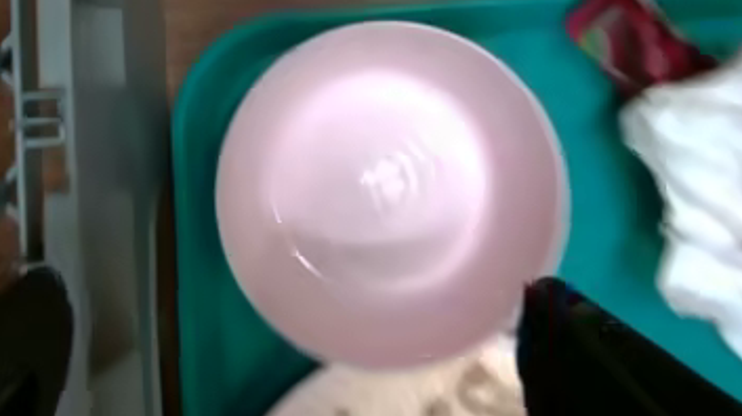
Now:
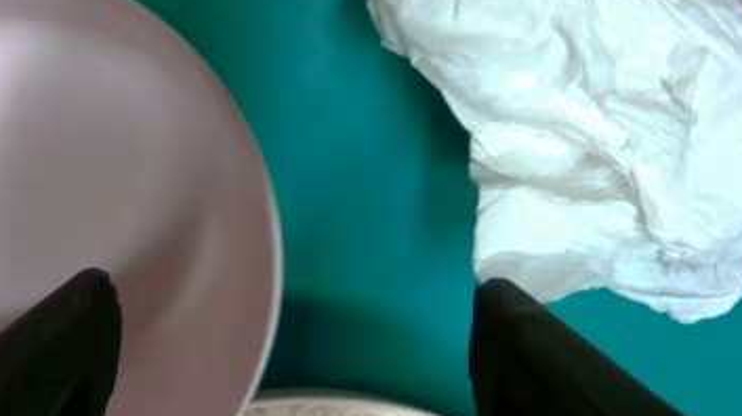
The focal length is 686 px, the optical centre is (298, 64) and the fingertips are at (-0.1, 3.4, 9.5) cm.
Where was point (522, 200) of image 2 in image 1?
[699, 255]
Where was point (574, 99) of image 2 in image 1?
[741, 204]
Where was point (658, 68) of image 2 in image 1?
out of view
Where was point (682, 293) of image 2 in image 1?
out of view
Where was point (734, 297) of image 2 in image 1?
out of view
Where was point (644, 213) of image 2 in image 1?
out of view
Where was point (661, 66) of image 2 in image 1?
out of view
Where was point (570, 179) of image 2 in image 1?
[729, 254]
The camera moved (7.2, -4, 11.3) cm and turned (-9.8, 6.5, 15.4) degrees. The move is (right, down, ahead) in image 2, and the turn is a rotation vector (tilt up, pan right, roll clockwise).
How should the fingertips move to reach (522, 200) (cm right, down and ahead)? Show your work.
Same point in image 1: (699, 255)
Lens distortion: small
With the camera's turn undone = (699, 255) rotated by (9.8, -6.5, -15.4) degrees = (613, 34)
Shift in y = 34 - 200 = -166 px
Pixels from centre = 34 - 64 = -30 px
Depth = (focal length * move down - pixels from centre * move ahead) / shift = (686 * (-4) - (-30) * 11.3) / (-166) = (-2744 - (-339)) / (-166) = -2405 / (-166) = 14.5 cm
Right of the camera = (x - centre x) * depth / focal length = (522 - 298) * 14.5 / 686 = 4.7 cm
Down from the camera = (y - centre y) * depth / focal length = (200 - 64) * 14.5 / 686 = 2.9 cm
Offset = (right, down, depth) - fingertips = (4.7, 2.9, 14.5) - (-0.1, 3.4, 9.5) = (4.8, -0.5, 5.0) cm
Between the fingers? no
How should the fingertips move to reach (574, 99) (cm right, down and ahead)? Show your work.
Same point in image 1: (741, 204)
Lens distortion: small
With the camera's turn undone = (741, 204) rotated by (9.8, -6.5, -15.4) degrees = (641, -22)
Shift in y = -22 - 99 = -121 px
Pixels from centre = -22 - 64 = -86 px
Depth = (focal length * move down - pixels from centre * move ahead) / shift = (686 * (-4) - (-86) * 11.3) / (-121) = (-2744 - (-971.8)) / (-121) = -1772.2 / (-121) = 14.6 cm
Right of the camera = (x - centre x) * depth / focal length = (574 - 298) * 14.6 / 686 = 5.9 cm
Down from the camera = (y - centre y) * depth / focal length = (99 - 64) * 14.6 / 686 = 0.7 cm
Offset = (right, down, depth) - fingertips = (5.9, 0.7, 14.6) - (-0.1, 3.4, 9.5) = (6.0, -2.7, 5.1) cm
Between the fingers? no
